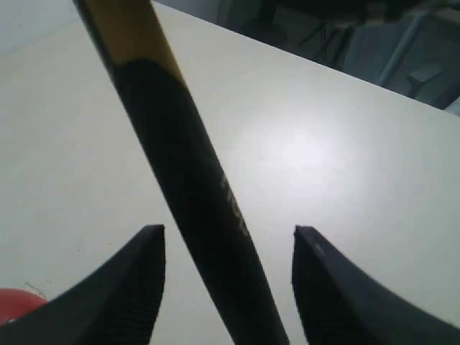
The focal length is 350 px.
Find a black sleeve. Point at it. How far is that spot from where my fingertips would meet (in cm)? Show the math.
Where the fingertips would meet: pixel (233, 250), depth ~ 12.0 cm
Black sleeve: pixel (195, 187), depth ~ 8.7 cm
Forward = object depth - fingertip depth = 8.7 - 12.0 = -3.3 cm
Right of the fingertips ~ -1.0 cm
Down from the fingertips ~ -2.4 cm
Distance = sqrt(forward**2 + right**2 + down**2) = sqrt((-3.3)**2 + (-1.0)**2 + (-2.4)**2) = 4.2 cm
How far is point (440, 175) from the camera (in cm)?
50.0
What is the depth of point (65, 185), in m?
0.368
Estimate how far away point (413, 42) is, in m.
1.202
